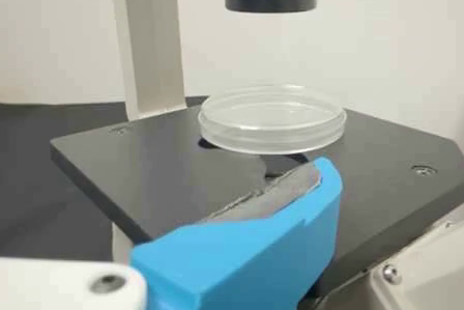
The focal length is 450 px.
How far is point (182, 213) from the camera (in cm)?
18.2
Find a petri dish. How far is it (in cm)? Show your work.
Pixel: (271, 118)
Endpoints: (199, 119), (345, 119)
Apparent span = 345 - 199 = 146 px
Actual span ~ 8.1 cm
Distance from the camera = focal length * actual span / apparent span = 450 * 8.1 / 146 = 25.0 cm
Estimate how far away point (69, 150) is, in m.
0.241
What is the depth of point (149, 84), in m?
0.323
